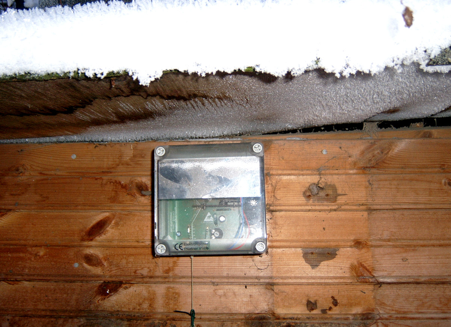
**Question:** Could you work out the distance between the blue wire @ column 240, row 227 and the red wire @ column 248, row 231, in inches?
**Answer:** About 0.4 in apart.

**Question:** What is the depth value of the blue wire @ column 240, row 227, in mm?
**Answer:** Around 316 mm.

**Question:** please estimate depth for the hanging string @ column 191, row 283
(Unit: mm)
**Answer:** Roughly 342 mm from the viewpoint.

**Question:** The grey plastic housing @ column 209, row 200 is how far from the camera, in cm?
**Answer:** About 31.6 cm.

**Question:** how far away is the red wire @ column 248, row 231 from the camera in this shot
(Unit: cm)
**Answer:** It's about 31.7 cm away.

